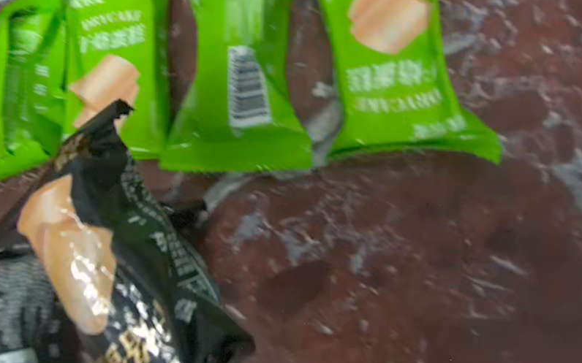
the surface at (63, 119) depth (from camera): 19.2 cm
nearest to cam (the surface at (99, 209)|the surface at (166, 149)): the surface at (99, 209)
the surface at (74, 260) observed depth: 9.5 cm
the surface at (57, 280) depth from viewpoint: 9.7 cm
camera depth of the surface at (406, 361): 17.9 cm
